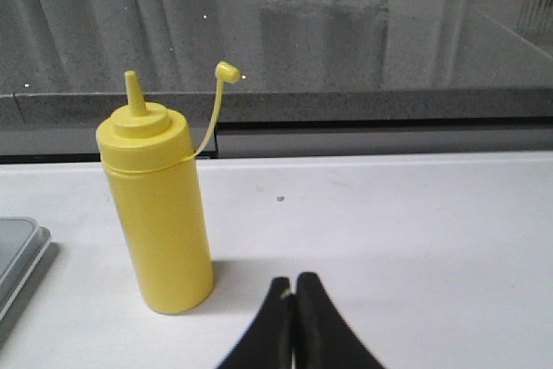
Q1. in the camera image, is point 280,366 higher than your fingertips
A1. no

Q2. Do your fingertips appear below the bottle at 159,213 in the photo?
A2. yes

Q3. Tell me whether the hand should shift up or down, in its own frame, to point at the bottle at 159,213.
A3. down

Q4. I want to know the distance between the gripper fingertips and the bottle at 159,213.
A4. roughly 23.1 cm

